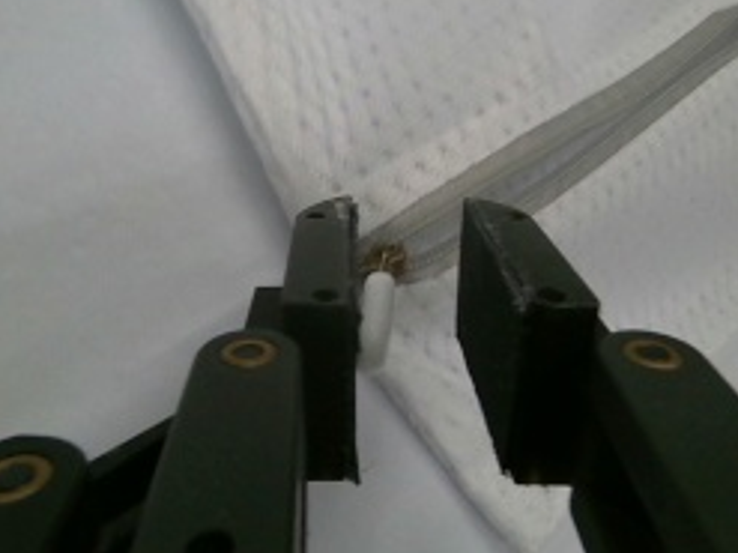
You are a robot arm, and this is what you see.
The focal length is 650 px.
Measured from the camera, is point (x=649, y=28) farther than point (x=395, y=393)? True or false?
Answer:
True.
Measured from the camera, is point (x=625, y=363) farther than point (x=404, y=381)? True or false?
Answer:
False.
Measured from the camera, is point (x=599, y=34) farther than point (x=291, y=136)? True or false?
Answer:
True.
Guess how far point (x=183, y=127) is from the lens.
Answer:
Approx. 127 millimetres.
